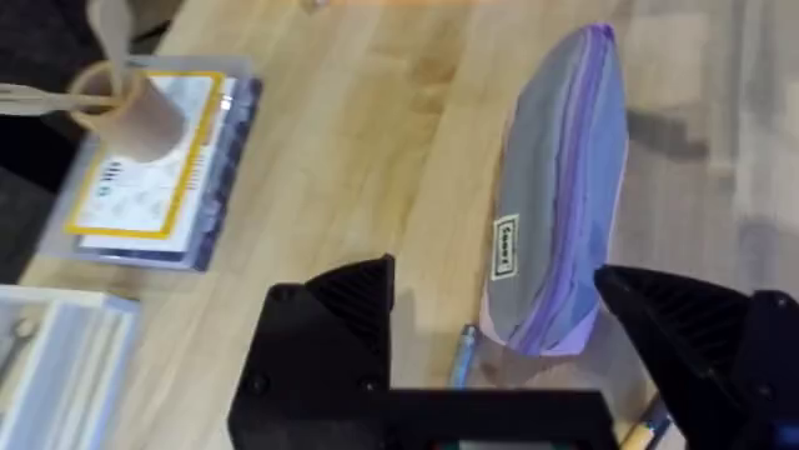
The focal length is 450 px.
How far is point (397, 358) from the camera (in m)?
0.324
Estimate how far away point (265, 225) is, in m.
0.378
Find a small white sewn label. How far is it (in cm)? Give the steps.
Position in the image: (506, 224)
Opposite edges: (504, 278), (505, 217)
Apparent span = sqrt((505 - 504)^2 + (278 - 217)^2) = 61 px
Real span: about 4.0 cm
Depth = focal length * real span / apparent span = 450 * 4.0 / 61 = 29.5 cm
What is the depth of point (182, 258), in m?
0.345
